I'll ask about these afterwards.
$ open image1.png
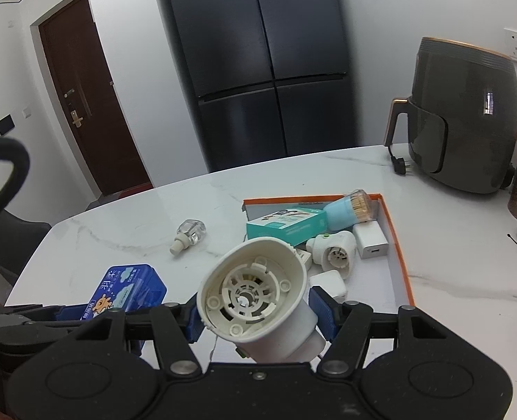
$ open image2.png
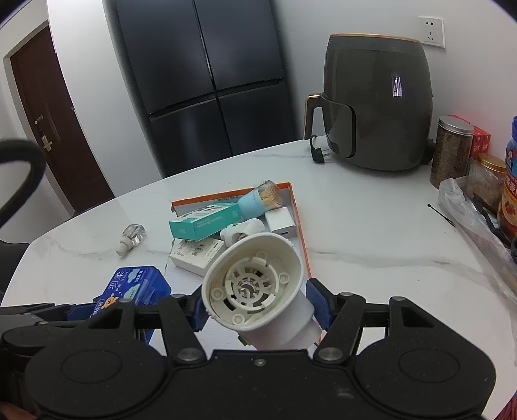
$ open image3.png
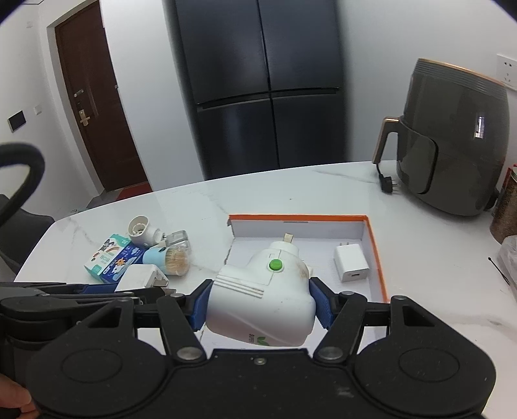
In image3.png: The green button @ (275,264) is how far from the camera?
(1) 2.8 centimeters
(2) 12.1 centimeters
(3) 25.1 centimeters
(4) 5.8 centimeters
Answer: 2
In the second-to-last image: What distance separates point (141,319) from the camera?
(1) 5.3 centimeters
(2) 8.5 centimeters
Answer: 2
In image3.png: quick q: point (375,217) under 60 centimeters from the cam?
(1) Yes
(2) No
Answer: 1
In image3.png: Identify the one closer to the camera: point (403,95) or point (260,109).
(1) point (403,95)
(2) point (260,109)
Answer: 1
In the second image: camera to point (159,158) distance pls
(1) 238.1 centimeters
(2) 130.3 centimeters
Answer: 2
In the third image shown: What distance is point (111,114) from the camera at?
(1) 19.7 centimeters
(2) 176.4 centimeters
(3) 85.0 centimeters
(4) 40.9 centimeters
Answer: 2
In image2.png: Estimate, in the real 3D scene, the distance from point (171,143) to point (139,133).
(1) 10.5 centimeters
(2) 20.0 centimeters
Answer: 2
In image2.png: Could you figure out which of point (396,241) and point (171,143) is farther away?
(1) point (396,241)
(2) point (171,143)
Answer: 2
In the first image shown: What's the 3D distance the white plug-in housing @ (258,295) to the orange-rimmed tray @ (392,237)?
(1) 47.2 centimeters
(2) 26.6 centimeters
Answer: 2
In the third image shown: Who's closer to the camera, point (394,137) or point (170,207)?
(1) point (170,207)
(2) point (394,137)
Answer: 1
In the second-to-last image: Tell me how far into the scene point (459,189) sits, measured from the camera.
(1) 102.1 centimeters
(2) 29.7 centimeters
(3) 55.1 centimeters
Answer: 2
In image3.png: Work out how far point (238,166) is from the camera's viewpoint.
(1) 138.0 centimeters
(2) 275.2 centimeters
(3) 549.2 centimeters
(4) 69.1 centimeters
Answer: 1
